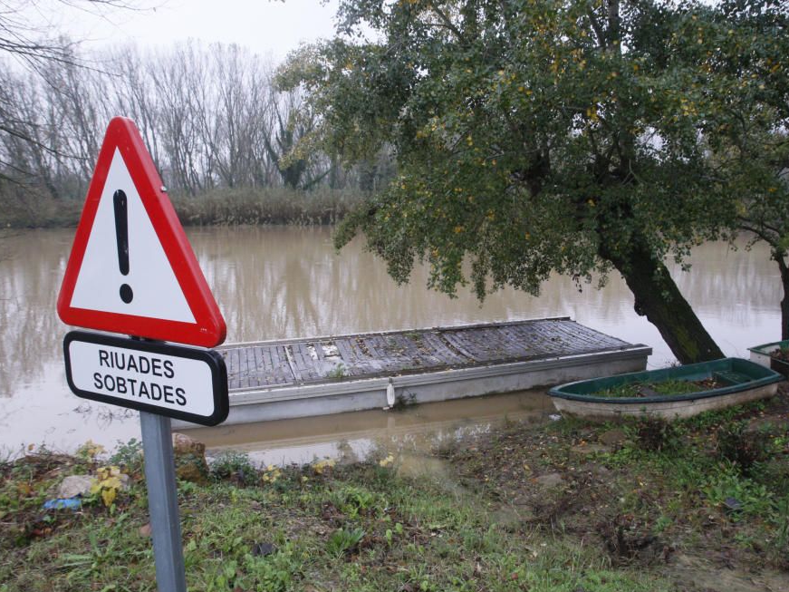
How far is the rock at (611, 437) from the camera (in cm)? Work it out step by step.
Opposite edges: (599, 437), (626, 438)
Actual size ≈ 32.9 cm
Size in the image = √((626 - 599)² + (438 - 437)²) = 27 px
Focal length ≈ 580 px
Distance = focal length × actual size / size in the image = 580 × 32.9 / 27 = 706.7 cm
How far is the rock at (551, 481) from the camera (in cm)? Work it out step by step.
Opposite edges: (537, 482), (561, 476)
Actual size ≈ 26.0 cm
Size in the image = √((561 - 537)² + (482 - 476)²) = 25 px
Distance = focal length × actual size / size in the image = 580 × 26.0 / 25 = 603.2 cm
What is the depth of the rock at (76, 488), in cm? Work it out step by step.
Opposite edges: (57, 487), (91, 487)
Actual size ≈ 21.8 cm
Size in the image = 91 - 57 = 34 px
Distance = focal length × actual size / size in the image = 580 × 21.8 / 34 = 371.9 cm
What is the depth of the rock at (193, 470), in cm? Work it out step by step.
Opposite edges: (176, 471), (207, 471)
Actual size ≈ 25.1 cm
Size in the image = 207 - 176 = 31 px
Distance = focal length × actual size / size in the image = 580 × 25.1 / 31 = 469.6 cm
